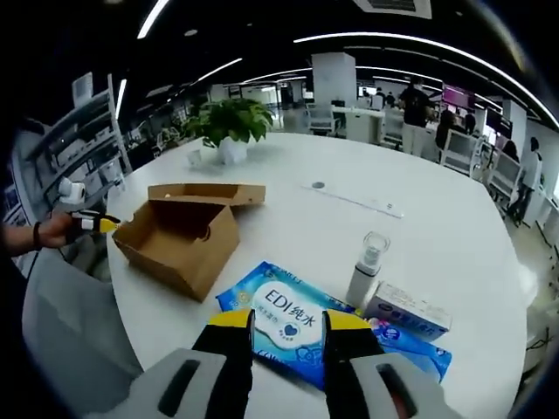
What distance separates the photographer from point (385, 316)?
187 millimetres

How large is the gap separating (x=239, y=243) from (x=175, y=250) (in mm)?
156

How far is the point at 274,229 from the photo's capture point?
1.287 feet

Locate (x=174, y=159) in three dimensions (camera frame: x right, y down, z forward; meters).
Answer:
(-0.810, -0.465, 1.077)

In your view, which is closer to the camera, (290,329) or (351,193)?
(290,329)

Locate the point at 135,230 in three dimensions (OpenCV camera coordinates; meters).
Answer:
(-0.394, 0.017, 0.360)

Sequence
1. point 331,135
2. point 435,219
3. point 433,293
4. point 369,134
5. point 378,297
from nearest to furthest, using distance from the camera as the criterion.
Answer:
point 378,297 → point 433,293 → point 435,219 → point 369,134 → point 331,135

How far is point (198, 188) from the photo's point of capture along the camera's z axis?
1.694ft

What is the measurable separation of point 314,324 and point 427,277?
0.227m

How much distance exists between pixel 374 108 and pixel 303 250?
18.384 ft

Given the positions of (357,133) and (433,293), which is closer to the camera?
(433,293)

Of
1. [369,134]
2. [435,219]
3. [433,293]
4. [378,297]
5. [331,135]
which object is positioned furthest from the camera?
[331,135]

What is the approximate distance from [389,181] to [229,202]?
498 millimetres

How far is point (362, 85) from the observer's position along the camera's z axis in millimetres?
4273

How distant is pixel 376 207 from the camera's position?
42.3 cm

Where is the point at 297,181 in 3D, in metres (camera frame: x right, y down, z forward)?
(0.029, -0.134, 0.562)

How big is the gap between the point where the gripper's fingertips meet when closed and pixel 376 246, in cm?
9.7

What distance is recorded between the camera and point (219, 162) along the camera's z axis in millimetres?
807

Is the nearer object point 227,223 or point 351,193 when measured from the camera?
point 227,223

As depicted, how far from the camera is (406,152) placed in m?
2.192

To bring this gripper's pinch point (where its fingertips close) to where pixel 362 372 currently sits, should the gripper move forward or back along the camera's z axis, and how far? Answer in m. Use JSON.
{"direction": "back", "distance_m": 0.081}

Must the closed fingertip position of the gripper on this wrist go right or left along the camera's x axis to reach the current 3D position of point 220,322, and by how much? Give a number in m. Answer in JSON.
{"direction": "left", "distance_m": 0.048}

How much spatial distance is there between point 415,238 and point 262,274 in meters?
0.320

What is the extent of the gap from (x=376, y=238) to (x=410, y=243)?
0.695 ft

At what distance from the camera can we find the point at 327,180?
0.552 m

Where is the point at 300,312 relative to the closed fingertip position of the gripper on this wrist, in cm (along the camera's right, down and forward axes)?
(0.5, 5.2, 8.1)

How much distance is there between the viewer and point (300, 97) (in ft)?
15.737
